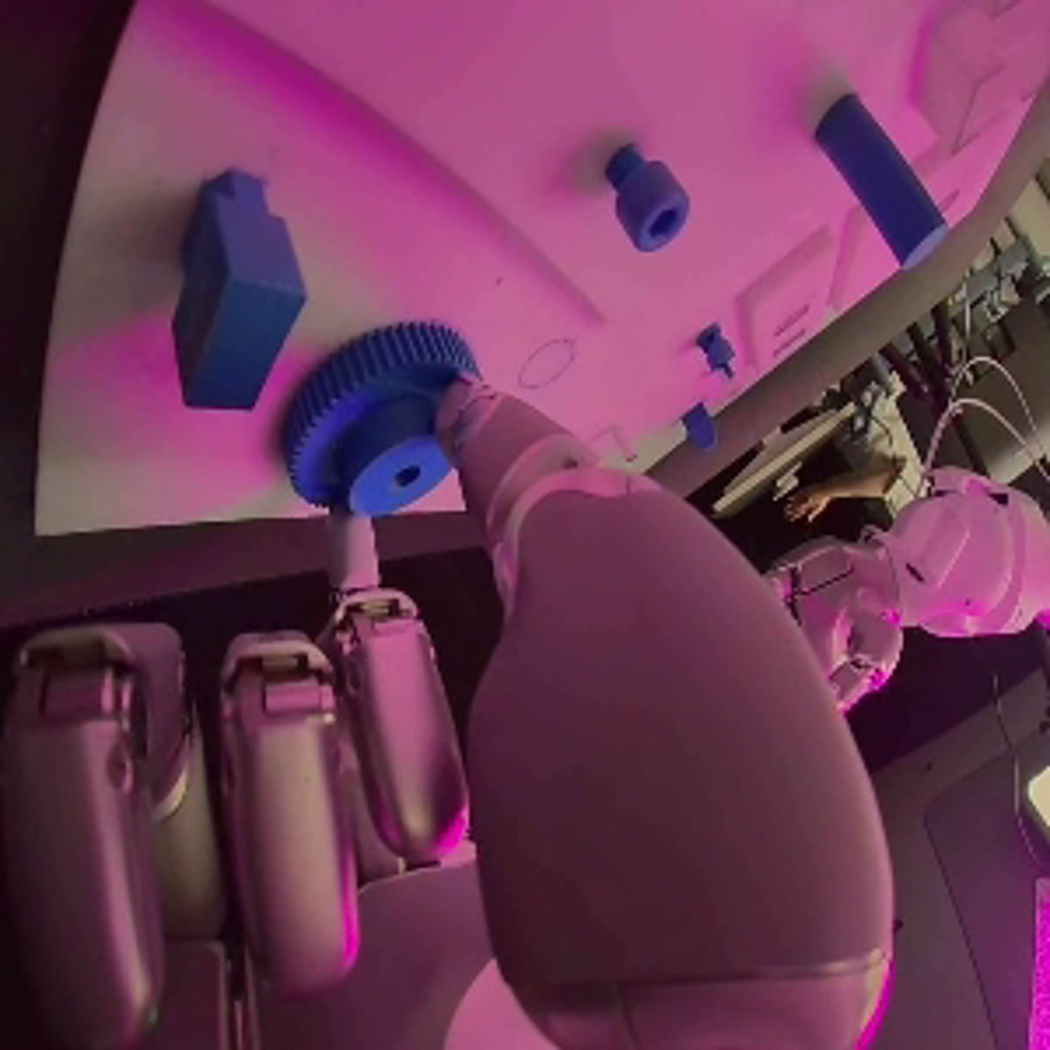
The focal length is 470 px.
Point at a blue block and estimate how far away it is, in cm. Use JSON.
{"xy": [232, 281], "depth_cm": 5.0}
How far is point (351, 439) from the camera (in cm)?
11.9
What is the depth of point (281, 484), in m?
0.15
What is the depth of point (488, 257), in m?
0.10
